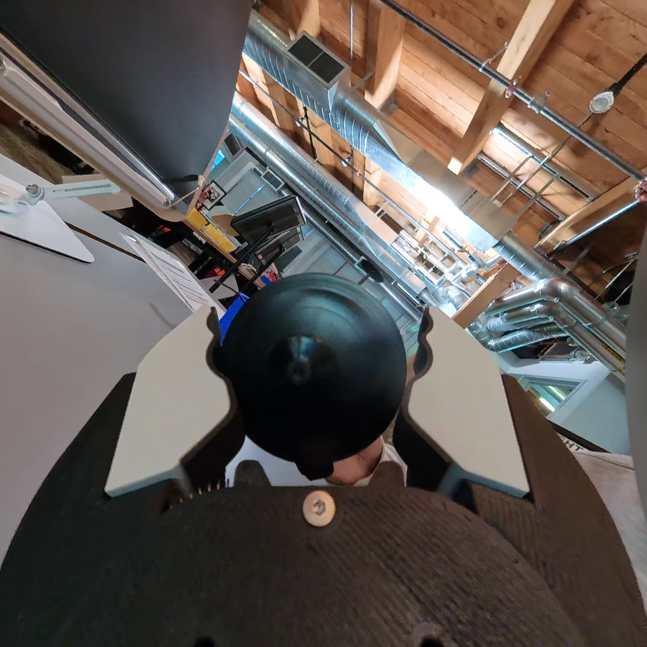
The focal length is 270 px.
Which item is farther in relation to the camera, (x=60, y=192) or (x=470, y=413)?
(x=60, y=192)

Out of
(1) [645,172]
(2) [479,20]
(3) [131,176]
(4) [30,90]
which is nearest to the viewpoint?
(4) [30,90]

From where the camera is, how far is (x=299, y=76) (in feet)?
9.46

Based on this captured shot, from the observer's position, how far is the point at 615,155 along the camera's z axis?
5.402 ft

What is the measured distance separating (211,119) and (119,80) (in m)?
0.16

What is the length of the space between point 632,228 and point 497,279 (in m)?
1.07

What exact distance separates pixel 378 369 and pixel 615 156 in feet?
8.38

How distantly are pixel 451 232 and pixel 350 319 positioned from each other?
344.3 centimetres

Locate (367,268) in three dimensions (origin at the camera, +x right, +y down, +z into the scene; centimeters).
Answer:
(60.0, -75.1, 367.8)

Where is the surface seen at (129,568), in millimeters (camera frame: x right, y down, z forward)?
(-31, 39, 43)

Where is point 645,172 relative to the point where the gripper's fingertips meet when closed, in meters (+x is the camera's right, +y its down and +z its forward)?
(2.342, -1.092, 1.828)

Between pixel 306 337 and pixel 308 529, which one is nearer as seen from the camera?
pixel 308 529

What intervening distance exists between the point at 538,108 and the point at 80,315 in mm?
2578

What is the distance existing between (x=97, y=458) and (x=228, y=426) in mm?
29

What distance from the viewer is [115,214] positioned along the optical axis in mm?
2578

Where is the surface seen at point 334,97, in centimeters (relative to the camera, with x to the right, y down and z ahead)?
(11.0, -234.5, 281.7)

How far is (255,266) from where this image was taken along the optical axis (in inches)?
175.17

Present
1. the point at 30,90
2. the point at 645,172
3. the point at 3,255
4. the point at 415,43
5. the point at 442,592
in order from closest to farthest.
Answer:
the point at 442,592, the point at 30,90, the point at 3,255, the point at 645,172, the point at 415,43

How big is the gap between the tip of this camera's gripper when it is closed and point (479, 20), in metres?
3.33

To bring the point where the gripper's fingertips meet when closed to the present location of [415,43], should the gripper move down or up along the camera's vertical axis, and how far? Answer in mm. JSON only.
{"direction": "up", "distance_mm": 2709}

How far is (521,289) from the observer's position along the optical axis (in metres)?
2.66

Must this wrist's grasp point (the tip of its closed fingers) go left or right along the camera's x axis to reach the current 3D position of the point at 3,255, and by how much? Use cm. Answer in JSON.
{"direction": "left", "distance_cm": 31.4}

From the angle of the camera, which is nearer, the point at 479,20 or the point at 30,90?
the point at 30,90

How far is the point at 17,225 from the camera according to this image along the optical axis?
315 mm

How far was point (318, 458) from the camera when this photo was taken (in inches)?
3.83

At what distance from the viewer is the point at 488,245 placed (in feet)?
8.73

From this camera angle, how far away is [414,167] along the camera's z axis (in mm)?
2678
